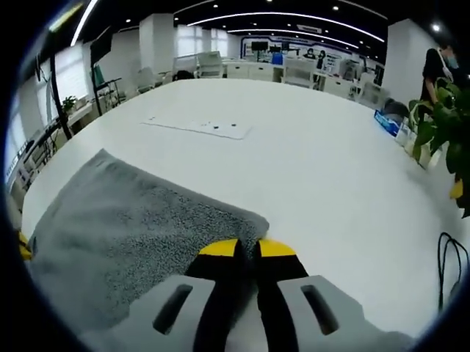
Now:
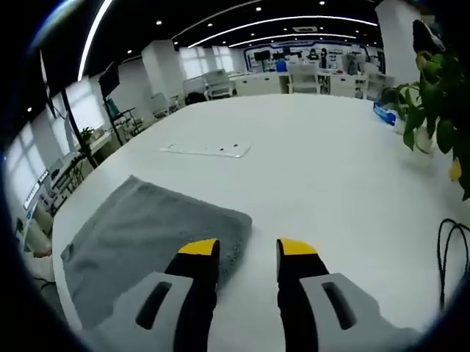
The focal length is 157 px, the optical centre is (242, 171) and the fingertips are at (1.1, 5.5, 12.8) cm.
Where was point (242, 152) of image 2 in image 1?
[242, 134]
